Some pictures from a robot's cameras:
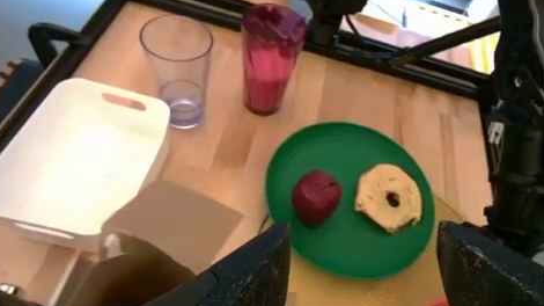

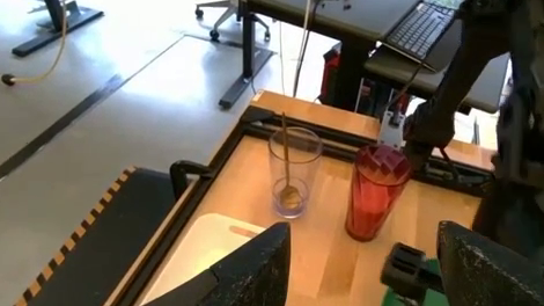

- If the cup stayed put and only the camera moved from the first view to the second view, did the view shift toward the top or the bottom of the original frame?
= the top
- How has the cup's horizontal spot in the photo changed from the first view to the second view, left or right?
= right
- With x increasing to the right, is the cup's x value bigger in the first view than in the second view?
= no
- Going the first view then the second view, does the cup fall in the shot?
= yes
